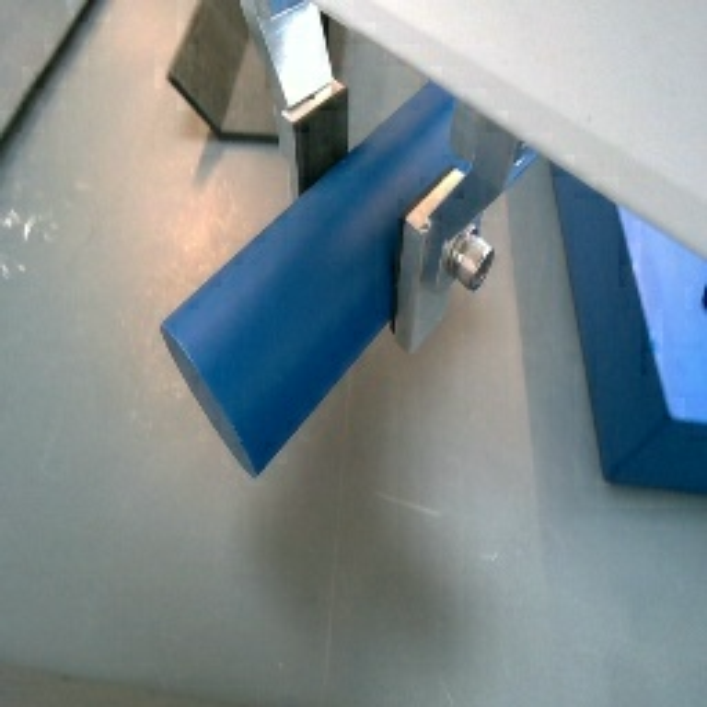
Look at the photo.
### How much distance separates the camera from the point at (528,545)?
18.7 cm

### Now find how far the point at (451,189) is from the point at (89,178).
27.3 cm

### Which is nearest the camera out of the point at (545,633) and the point at (89,178)?
the point at (545,633)

### The point at (296,481) closer than 28 cm to the lens? Answer yes or no.
yes

### What distance separates the point at (531,437) from the camera?
20.7 cm

### Of the point at (175,597) and the point at (451,189), which is a longer way from the camera?
the point at (175,597)

### So how far is the point at (545,633) from the point at (528,545)?
2.6 cm

